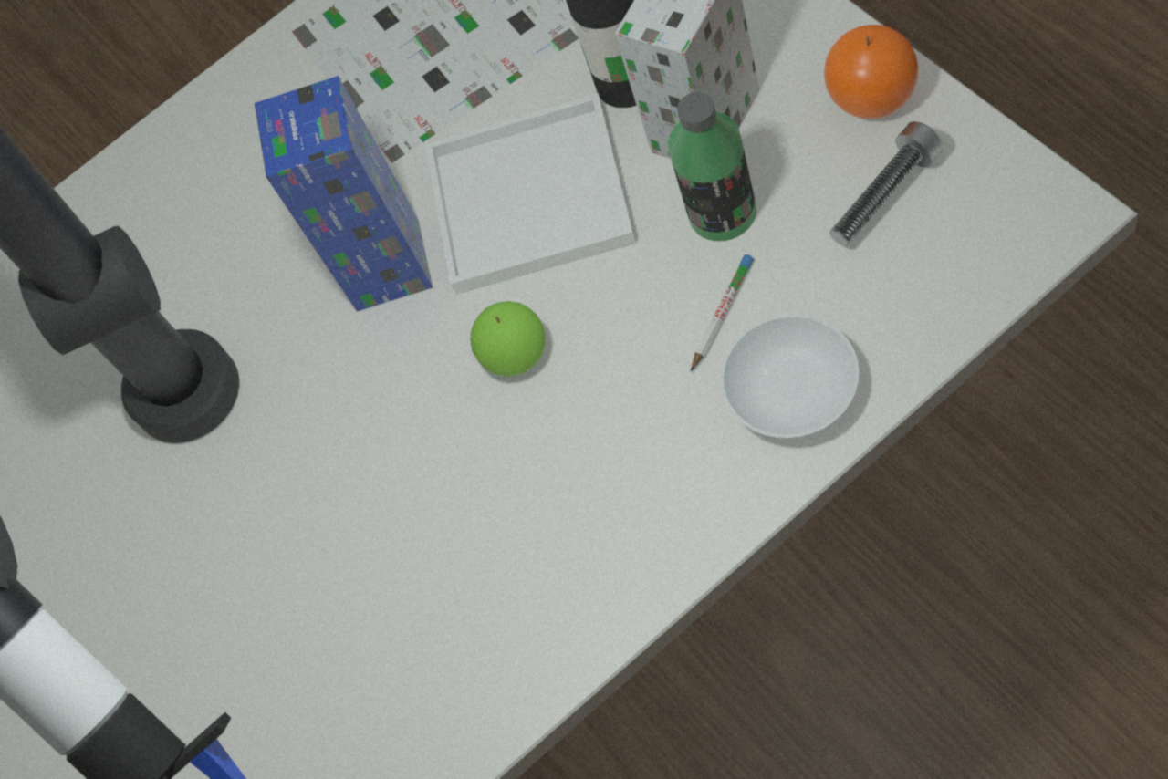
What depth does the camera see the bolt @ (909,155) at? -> 1.42 m.
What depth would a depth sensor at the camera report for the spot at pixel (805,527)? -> Somewhere near 2.09 m.
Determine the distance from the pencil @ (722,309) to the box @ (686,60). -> I get 0.21 m.
